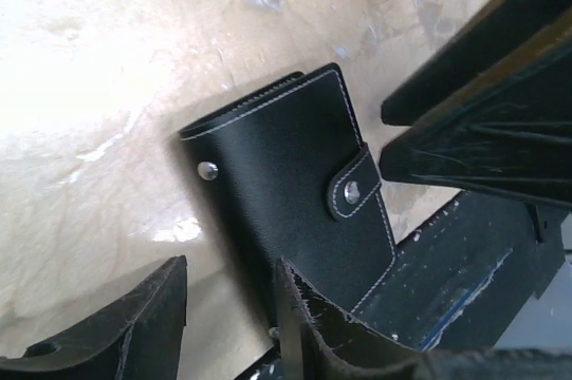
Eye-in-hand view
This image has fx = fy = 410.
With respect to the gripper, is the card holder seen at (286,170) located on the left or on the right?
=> right
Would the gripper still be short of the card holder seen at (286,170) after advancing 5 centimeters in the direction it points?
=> No
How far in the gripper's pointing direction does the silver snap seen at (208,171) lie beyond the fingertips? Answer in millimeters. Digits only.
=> 23
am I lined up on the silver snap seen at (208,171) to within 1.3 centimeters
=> No
